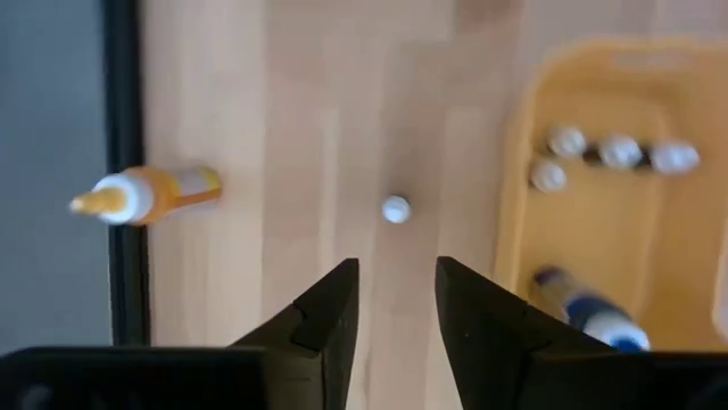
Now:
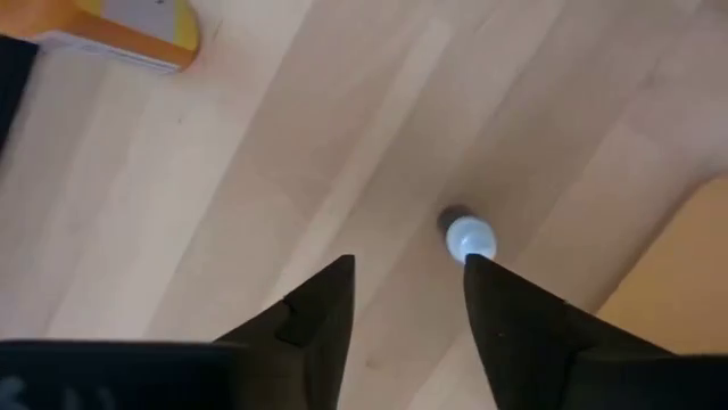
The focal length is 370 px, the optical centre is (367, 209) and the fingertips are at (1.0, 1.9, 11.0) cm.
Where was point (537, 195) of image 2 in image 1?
[433, 165]
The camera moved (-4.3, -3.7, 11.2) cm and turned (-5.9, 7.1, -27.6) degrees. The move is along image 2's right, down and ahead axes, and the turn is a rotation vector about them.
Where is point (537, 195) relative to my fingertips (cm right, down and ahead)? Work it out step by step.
Match in image 1: (433, 165)
Lens distortion: small
With the camera's turn undone = (433, 165) rotated by (5.9, -7.1, 27.6) degrees = (410, 153)
Disparity in x = 410 - 537 = -127 px
Pixels from centre = 410 - 367 = 43 px
Depth = (focal length · move right - pixels from centre · move ahead) / disparity = (370 · (-4.3) - 43 · 11.2) / (-127) = (-1591 - 481.6) / (-127) = -2072.6 / (-127) = 16.3 cm
Right of the camera = (x - centre x) · depth / focal length = (537 - 367) · 16.3 / 370 = 7.5 cm
Down from the camera = (y - centre y) · depth / focal length = (195 - 209) · 16.3 / 370 = -0.6 cm
From the fingertips = (right, down, depth) - fingertips = (7.5, -0.6, 16.3) - (1.0, 1.9, 11.0) = (6.5, -2.5, 5.3) cm
Between the fingers? no
